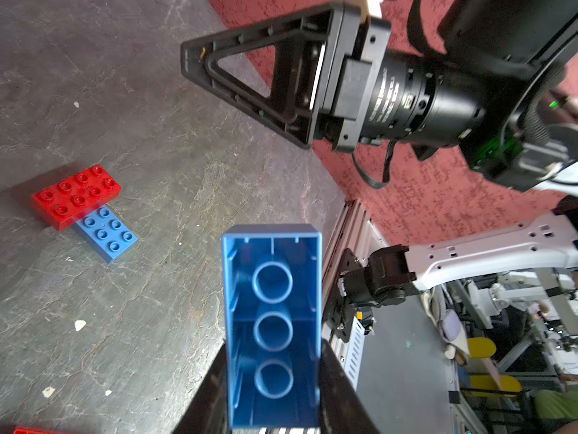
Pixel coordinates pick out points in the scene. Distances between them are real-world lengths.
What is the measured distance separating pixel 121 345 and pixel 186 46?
25.6 cm

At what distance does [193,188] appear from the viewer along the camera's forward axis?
0.36 metres

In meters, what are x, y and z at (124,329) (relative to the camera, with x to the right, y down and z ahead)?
(-0.167, 0.106, 0.237)

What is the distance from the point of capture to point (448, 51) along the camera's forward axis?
16.5 cm

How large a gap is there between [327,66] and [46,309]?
0.29m

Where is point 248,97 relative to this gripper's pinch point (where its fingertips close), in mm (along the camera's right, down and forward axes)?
(-17, -112, 39)

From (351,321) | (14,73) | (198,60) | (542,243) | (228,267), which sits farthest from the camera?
(351,321)

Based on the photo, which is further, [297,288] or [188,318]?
[188,318]

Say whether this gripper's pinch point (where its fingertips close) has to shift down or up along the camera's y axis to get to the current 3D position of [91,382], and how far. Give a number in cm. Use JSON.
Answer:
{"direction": "down", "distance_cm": 8.8}

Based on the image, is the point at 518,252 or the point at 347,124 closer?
the point at 347,124

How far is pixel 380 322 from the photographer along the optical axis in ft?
1.96

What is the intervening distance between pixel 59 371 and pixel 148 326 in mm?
74

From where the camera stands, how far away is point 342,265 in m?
0.56

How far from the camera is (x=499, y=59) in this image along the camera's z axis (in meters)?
0.15

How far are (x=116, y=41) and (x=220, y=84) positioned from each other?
1.200 feet

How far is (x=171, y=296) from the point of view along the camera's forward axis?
0.28 metres

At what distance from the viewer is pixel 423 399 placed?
608 millimetres

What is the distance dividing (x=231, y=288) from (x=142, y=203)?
10.80 inches

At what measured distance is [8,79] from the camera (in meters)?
0.24

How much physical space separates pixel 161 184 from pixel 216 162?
0.11 metres

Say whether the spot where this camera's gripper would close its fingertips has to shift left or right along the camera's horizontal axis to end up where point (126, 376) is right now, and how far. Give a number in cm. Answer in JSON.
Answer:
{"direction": "left", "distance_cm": 15.1}

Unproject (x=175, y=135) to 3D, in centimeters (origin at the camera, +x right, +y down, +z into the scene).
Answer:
(-17.8, -11.9, 36.9)

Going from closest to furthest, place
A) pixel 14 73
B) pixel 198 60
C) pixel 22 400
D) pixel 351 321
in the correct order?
1. pixel 198 60
2. pixel 22 400
3. pixel 14 73
4. pixel 351 321

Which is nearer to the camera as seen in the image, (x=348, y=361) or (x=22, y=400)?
(x=22, y=400)

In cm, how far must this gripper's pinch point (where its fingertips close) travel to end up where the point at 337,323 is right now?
40.9

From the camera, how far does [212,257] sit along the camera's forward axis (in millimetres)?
338

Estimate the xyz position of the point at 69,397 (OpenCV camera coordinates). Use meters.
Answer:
(-0.185, 0.142, 0.194)
